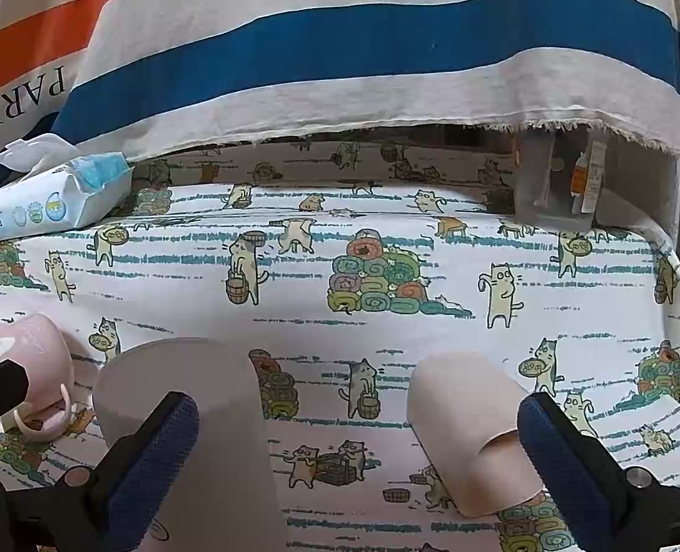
how far away is the surface at (x=461, y=419) from the camera in this shot 198 millimetres
Estimate the depth separation of the surface at (x=50, y=229) relative to the surface at (x=548, y=30). 98 millimetres
What is the depth value of the surface at (x=357, y=34)? 272 millimetres
What's the range from the camera to the surface at (x=478, y=232)? 281 millimetres
distance from camera to the surface at (x=539, y=164)? 269 millimetres
Length of the straight line joining the surface at (x=357, y=34) and the surface at (x=50, y=229)? 326 millimetres
Let me know the depth of the surface at (x=167, y=451). 87 millimetres
